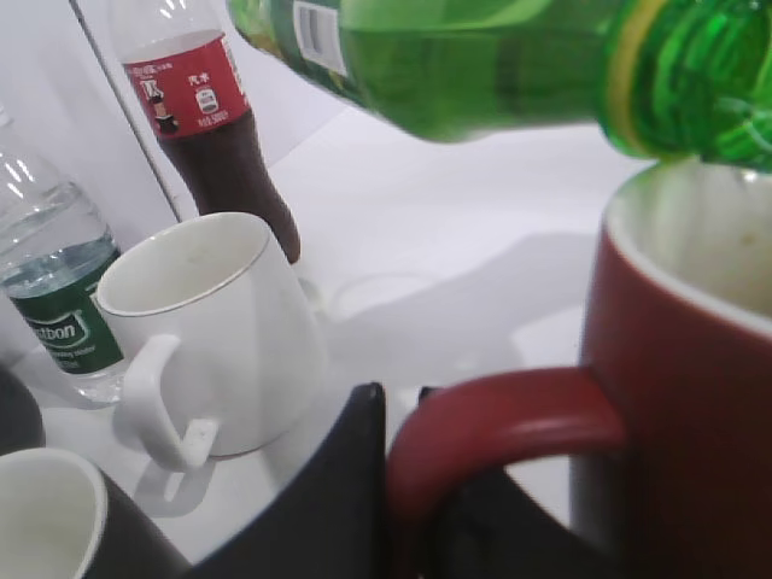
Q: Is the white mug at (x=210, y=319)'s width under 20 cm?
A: yes
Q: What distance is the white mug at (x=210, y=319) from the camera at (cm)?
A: Roughly 24.8 cm.
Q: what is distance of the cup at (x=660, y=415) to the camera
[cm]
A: I'd estimate 7.0 cm.
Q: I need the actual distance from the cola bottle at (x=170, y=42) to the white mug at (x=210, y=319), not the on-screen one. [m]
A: That's roughly 0.175 m.
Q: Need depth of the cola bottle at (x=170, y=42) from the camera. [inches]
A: Close to 13.1 in.
